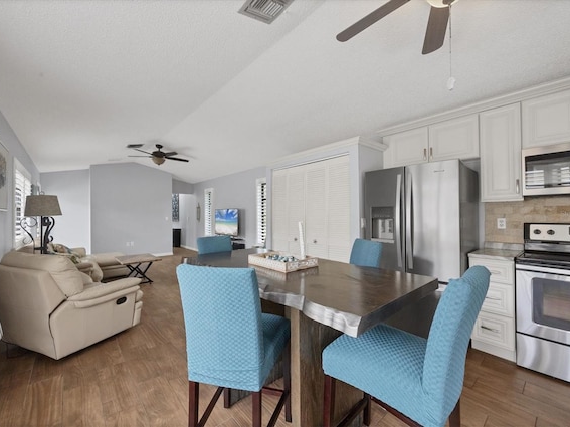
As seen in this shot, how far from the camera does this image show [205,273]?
1142 millimetres

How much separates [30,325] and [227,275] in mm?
2250

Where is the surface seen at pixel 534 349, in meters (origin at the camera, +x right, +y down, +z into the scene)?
(1.93, 1.06, 2.18)

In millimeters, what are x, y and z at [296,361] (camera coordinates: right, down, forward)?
(51, 732, 1339)

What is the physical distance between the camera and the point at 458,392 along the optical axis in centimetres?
110

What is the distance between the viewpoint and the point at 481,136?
2.71 metres

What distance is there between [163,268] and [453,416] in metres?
6.05

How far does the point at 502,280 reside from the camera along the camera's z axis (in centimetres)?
237

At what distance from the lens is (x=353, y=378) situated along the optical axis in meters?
1.18

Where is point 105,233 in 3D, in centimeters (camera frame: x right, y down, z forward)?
(-496, 55, 719)

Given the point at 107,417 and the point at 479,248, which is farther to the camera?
the point at 479,248

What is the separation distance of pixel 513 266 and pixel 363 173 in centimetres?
164

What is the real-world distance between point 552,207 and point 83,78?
4460mm

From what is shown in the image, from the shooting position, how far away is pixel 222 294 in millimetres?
1144

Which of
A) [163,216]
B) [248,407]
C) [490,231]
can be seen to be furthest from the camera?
[163,216]

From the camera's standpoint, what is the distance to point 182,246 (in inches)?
397

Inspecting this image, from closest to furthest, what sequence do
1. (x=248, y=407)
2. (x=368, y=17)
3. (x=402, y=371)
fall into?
(x=402, y=371)
(x=368, y=17)
(x=248, y=407)

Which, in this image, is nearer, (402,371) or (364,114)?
(402,371)

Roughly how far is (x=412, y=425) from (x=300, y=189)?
3162 millimetres

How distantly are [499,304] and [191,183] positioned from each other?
883 centimetres

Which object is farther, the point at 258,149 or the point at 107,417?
the point at 258,149

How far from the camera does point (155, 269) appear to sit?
5.97m

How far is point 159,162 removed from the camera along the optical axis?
5.63 metres
